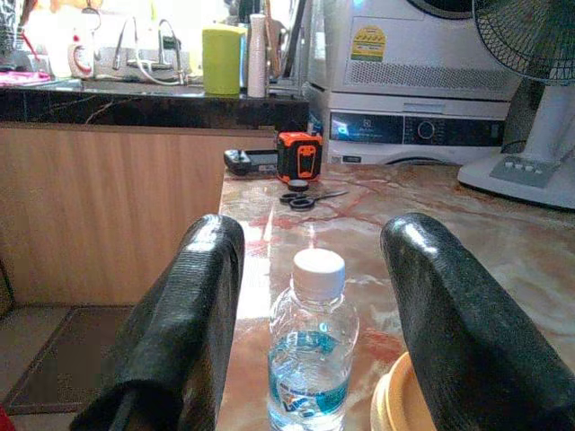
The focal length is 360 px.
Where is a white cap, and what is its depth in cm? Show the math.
Location: (318, 274)
Edge pixels: (293, 274), (344, 274)
Apparent size = 344 - 293 = 51 px
Actual size ≈ 2.9 cm
Depth = focal length · actual size / apparent size = 360 · 2.9 / 51 = 20.5 cm
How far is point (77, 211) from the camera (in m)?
1.21
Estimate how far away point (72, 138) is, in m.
1.11
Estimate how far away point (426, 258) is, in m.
0.08
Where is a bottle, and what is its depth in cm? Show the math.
Location: (314, 325)
Edge pixels: (271, 338), (355, 342)
Apparent size = √((355 - 271)² + (342 - 338)²) = 84 px
Actual size ≈ 5.1 cm
Depth = focal length · actual size / apparent size = 360 · 5.1 / 84 = 21.9 cm
